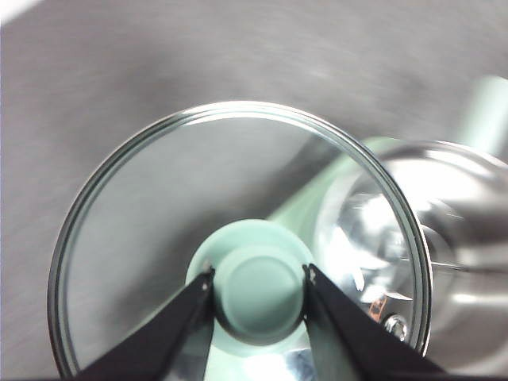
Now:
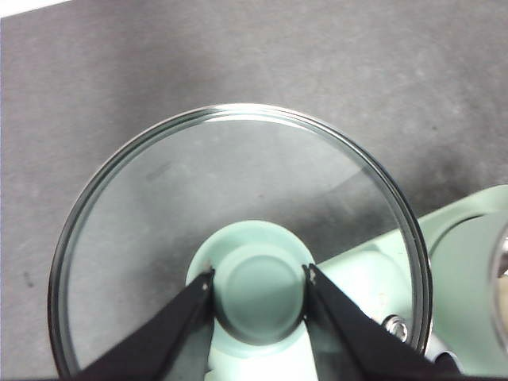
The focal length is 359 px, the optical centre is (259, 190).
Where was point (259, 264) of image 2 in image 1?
moved
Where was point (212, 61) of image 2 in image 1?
[57, 102]
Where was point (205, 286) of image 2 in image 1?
on the gripper
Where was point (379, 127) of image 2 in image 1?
hidden
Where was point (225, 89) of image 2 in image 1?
[77, 126]
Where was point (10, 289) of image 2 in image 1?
out of view
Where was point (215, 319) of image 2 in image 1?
on the gripper
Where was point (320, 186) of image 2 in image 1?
[198, 195]
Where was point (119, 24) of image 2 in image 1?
out of view
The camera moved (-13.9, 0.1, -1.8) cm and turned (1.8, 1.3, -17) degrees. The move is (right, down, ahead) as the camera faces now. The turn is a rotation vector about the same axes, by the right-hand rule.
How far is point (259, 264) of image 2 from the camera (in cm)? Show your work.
In image 1: it moved, so can't triangulate
Depth by eye ≈ 11.0 cm
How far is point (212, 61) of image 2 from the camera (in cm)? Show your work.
In image 1: (57, 102)
Lens distortion: small
Corrected for the turn = (57, 102) rotated by (-1.8, -1.3, 17) degrees = (81, 56)
Disparity in x = 81 − 212 = -131 px
Pixels from centre = 81 − 259 = -178 px
Depth = (focal length × move right − pixels from centre × move ahead) ÷ disparity = (359 × (-13.9) − (-178) × (-1.8)) ÷ (-131) = (-4990.1 − 320.4) ÷ (-131) = -5310.5 ÷ (-131) = 40.5 cm
